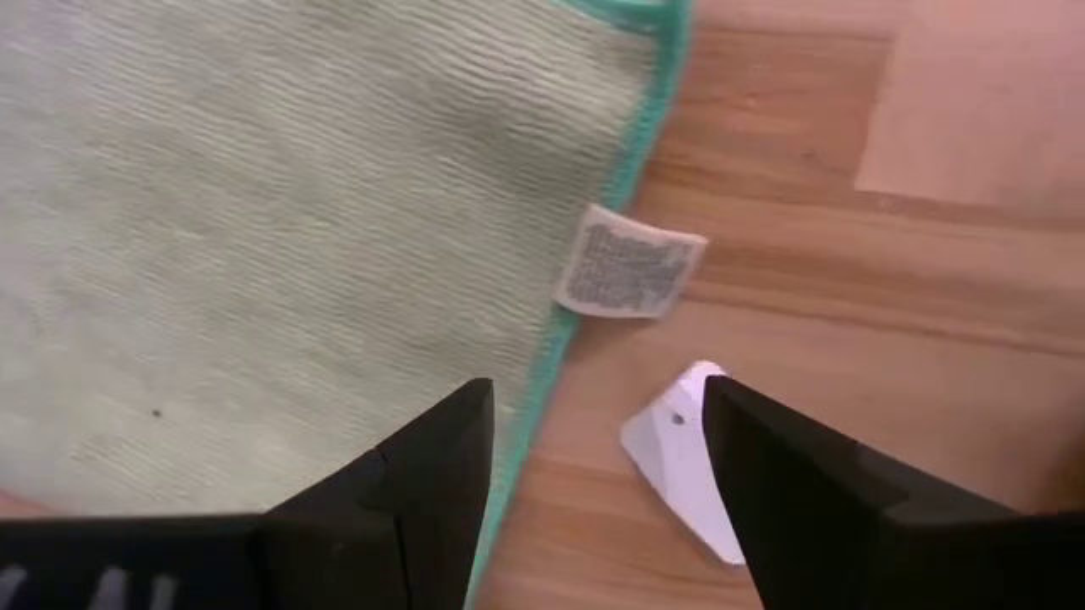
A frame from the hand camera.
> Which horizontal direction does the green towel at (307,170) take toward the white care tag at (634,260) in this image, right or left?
Right.
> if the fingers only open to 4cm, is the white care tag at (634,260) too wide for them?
No.
